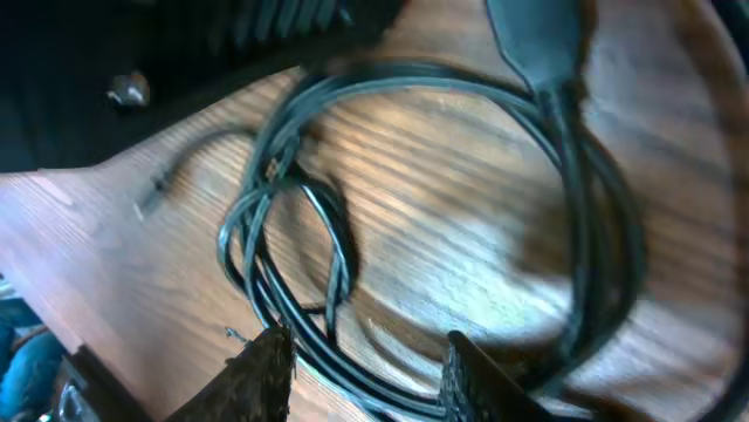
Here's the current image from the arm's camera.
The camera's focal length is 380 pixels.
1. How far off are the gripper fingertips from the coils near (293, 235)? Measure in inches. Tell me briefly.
roughly 2.9 in
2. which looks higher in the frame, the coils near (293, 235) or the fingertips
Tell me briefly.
The coils near (293, 235) is higher in the frame.
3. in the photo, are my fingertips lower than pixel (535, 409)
no
